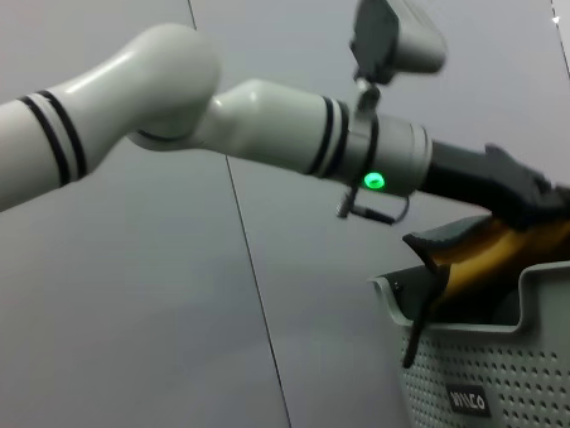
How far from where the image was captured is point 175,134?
0.458 metres

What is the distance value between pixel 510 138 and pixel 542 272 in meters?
0.440

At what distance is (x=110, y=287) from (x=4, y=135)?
0.346 meters

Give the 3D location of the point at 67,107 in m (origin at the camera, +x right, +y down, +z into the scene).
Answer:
(-0.116, -0.057, 0.412)

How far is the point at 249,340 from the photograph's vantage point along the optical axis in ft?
2.467

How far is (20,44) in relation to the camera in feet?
2.330

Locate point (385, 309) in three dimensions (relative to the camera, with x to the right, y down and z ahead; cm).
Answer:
(8.6, 8.2, 65.1)

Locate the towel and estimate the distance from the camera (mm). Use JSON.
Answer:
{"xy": [513, 245], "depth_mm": 506}

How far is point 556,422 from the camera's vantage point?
0.454 metres

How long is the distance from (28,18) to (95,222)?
0.647 feet

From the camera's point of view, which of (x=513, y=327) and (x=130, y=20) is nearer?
(x=513, y=327)

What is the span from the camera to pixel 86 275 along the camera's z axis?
71.9 centimetres

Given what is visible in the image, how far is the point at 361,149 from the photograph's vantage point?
475 millimetres

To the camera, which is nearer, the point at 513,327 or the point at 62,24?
the point at 513,327

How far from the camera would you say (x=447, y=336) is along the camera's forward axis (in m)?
0.554

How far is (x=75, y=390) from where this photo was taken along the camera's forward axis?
0.710 metres

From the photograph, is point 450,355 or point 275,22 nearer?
point 450,355

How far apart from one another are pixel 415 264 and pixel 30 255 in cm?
38.1
